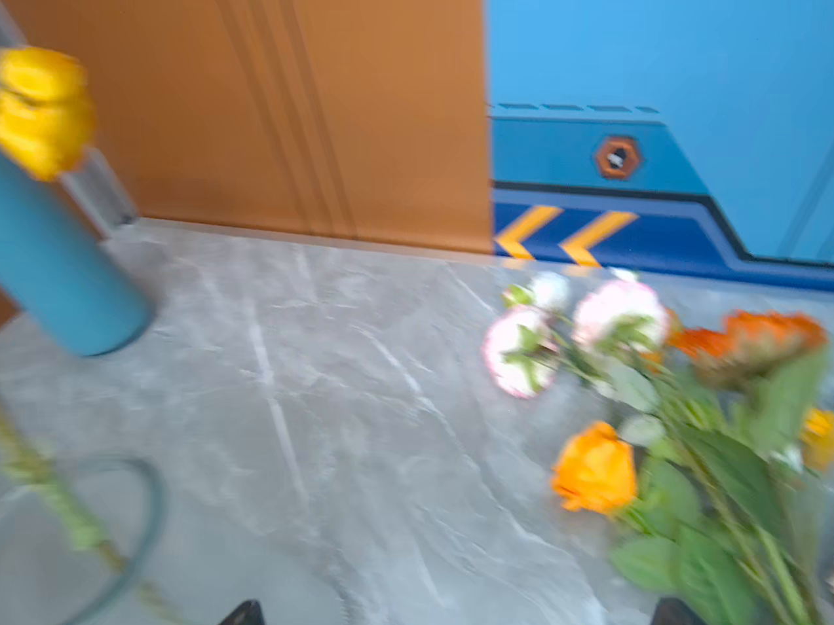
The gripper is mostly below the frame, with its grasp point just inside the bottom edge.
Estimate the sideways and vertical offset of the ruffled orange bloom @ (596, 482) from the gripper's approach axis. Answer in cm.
right by 10.1 centimetres / down by 12.4 centimetres

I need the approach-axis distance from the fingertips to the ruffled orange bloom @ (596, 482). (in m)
0.187 metres

